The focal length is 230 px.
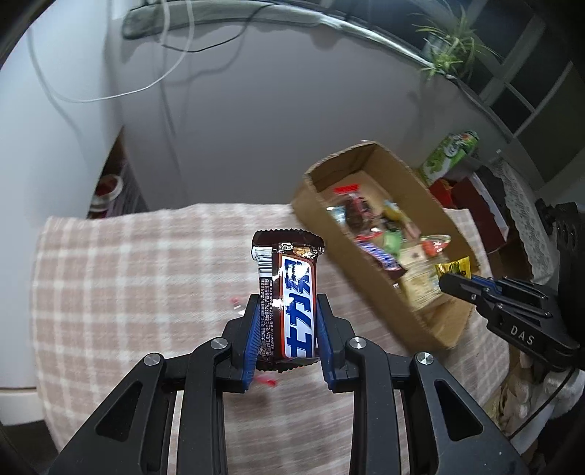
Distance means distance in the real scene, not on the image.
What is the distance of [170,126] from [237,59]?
256mm

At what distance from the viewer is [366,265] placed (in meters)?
0.203

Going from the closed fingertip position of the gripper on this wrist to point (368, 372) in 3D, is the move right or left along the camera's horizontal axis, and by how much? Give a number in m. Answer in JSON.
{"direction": "right", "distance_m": 0.026}

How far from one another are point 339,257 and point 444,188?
751mm

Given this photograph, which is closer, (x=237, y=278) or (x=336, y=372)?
(x=336, y=372)

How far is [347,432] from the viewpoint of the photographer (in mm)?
170

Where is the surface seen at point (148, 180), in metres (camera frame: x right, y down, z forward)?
(-0.484, -0.215, 0.648)

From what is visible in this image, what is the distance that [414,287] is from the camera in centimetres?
22.4

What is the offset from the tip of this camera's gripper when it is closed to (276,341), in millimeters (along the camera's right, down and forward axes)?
(-5, 11, -32)

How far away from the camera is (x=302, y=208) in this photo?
0.802 feet

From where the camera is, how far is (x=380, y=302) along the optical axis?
0.225 m

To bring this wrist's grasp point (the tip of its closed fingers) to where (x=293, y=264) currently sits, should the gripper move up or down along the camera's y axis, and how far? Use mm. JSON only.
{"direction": "up", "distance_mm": 24}

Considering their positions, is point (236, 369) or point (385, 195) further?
point (385, 195)

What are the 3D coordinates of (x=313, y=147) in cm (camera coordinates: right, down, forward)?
(8.1, -30.6, 67.1)

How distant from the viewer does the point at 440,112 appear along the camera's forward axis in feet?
1.785

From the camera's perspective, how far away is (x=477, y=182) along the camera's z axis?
642mm

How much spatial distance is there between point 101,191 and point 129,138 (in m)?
0.170

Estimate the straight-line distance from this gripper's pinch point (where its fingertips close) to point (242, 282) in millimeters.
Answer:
100

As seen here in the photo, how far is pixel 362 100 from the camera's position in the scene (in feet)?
1.697

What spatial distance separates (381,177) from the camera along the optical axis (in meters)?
0.316

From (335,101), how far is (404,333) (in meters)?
0.572

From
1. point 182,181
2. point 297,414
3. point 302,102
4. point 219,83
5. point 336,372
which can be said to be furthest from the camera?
point 182,181

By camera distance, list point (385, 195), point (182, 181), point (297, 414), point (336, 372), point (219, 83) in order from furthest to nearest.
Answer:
point (182, 181) → point (219, 83) → point (385, 195) → point (297, 414) → point (336, 372)

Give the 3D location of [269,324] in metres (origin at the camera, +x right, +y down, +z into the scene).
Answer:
(-0.009, 0.038, 0.100)

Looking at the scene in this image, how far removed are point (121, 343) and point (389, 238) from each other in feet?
1.013

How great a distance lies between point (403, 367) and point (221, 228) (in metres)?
0.215

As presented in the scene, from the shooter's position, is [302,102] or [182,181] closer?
[302,102]
